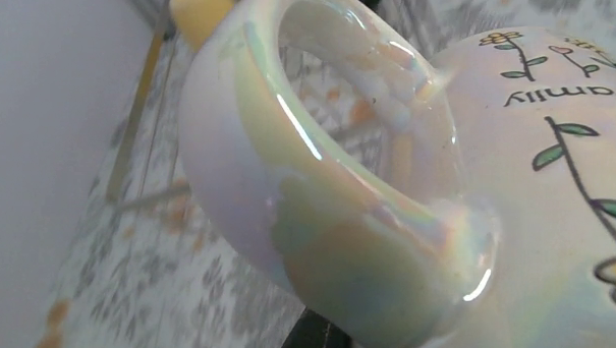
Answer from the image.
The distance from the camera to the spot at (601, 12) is 16.2 inches.
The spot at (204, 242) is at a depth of 18.7 inches.
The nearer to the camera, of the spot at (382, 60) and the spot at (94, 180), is the spot at (382, 60).
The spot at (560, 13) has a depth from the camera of 17.1 inches.
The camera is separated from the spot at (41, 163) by 22.0 inches.
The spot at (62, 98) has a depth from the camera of 23.8 inches.
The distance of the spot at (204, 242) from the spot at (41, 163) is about 9.5 inches.
